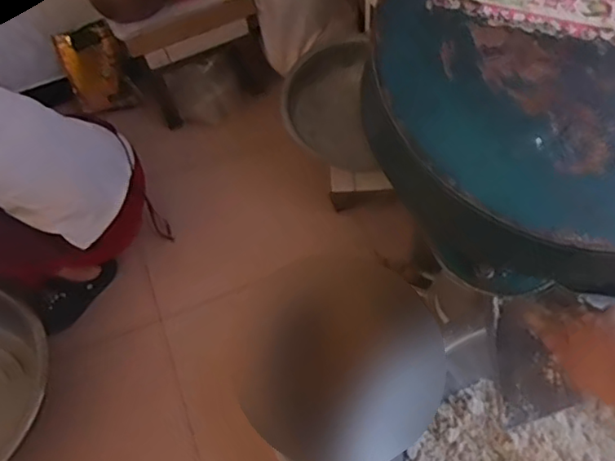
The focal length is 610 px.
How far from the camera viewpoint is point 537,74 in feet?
1.288

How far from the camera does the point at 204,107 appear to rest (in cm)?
180.1

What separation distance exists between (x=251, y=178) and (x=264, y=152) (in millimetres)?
89

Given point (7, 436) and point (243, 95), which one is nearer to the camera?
point (7, 436)

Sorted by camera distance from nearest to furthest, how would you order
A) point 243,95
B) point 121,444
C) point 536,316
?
point 536,316
point 121,444
point 243,95

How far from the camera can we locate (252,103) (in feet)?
6.080

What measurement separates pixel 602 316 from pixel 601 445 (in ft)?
0.765

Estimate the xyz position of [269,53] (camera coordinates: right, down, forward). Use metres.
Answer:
(-0.110, -0.511, 1.751)

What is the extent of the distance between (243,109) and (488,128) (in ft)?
5.078

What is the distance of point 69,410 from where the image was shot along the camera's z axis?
1.417 metres

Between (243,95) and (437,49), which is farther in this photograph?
(243,95)

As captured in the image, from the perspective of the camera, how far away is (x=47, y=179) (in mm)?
1398

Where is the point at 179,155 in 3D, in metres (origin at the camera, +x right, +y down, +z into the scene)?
(-0.377, -0.220, 1.779)

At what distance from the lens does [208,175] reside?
1754mm

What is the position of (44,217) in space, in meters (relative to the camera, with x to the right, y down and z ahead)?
(-0.603, -0.030, 1.391)

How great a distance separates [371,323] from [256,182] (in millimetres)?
713

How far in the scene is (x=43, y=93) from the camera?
1.879 metres

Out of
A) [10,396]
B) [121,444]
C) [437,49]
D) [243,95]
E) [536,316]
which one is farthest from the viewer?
[243,95]

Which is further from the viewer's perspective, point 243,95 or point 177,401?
point 243,95

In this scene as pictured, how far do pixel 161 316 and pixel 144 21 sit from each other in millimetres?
752

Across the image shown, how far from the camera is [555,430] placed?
65.4cm

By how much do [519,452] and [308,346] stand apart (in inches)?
26.27

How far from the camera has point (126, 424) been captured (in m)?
1.427
